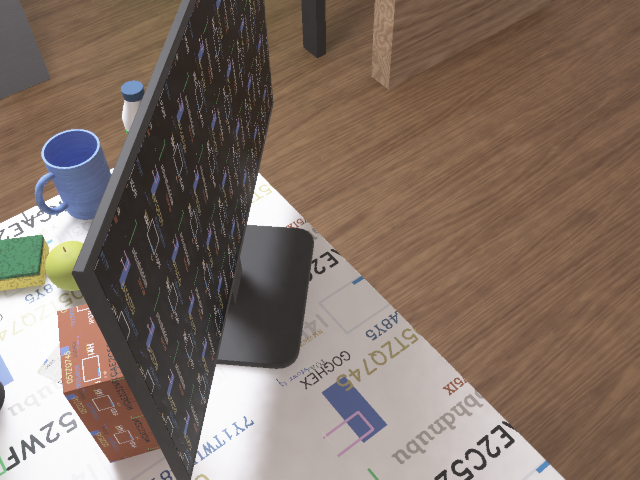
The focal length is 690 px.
The range from the camera to the box at pixel [100, 388] is 648 mm.
The range from the camera to the monitor at pixel [195, 229] is 628 mm.
The range from the camera to the mug at pixel [74, 180] is 935 mm.
The range from the camera to pixel [399, 41] is 2029 mm.
The range from the camera to pixel [303, 270] is 921 mm.
